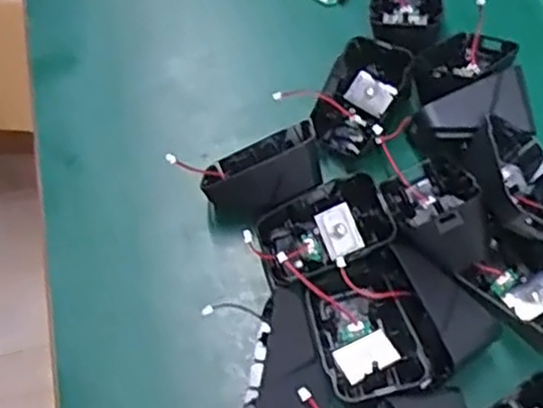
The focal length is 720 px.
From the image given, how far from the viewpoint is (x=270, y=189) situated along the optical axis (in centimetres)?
39.1

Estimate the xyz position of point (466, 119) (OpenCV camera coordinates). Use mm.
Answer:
(110, -48, 406)

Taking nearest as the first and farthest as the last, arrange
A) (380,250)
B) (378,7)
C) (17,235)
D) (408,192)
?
(380,250), (408,192), (378,7), (17,235)

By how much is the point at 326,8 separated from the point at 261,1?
0.161 feet

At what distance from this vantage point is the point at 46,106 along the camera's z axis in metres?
0.470

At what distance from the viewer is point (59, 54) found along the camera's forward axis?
1.585 ft

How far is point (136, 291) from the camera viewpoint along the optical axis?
1.324 ft

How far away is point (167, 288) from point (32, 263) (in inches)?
36.57

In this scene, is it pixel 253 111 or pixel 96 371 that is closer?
pixel 96 371

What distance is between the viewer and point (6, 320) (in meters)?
1.274

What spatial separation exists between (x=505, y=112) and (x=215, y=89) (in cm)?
17.9

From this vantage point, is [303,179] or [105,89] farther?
[105,89]

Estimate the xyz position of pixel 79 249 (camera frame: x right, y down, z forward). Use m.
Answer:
(-0.110, 0.026, 0.414)

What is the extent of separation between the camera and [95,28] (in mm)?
516

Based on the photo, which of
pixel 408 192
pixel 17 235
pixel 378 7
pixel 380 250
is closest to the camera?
pixel 380 250

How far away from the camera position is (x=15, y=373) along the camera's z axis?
1.132m

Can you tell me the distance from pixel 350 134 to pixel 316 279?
10.6cm

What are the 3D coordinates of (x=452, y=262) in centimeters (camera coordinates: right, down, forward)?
(9.2, 2.9, 37.0)

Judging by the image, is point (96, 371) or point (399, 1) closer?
point (96, 371)

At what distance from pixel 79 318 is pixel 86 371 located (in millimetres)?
31

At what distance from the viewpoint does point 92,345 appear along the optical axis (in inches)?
15.36

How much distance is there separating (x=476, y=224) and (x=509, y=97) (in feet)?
0.290

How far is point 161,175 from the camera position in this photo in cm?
42.8
